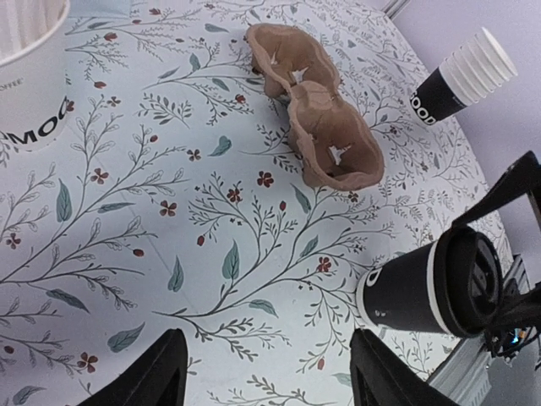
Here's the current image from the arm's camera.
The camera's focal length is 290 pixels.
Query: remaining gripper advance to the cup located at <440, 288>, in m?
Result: Something like 0.06 metres.
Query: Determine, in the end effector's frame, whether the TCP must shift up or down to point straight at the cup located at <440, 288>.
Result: Shift down.
